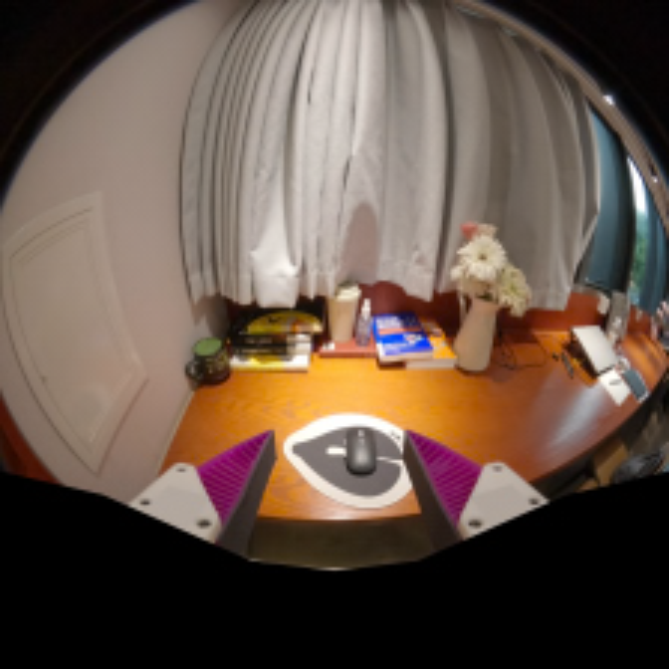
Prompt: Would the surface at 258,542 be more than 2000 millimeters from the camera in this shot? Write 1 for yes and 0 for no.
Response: 0

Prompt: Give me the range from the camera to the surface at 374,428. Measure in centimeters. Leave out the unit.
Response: 52.3

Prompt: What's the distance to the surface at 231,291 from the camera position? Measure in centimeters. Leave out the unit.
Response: 58.5

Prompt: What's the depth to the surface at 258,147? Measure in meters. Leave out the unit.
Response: 0.423

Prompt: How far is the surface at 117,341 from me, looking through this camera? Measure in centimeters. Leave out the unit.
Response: 32.4

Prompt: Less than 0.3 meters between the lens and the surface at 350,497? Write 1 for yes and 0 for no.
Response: 0

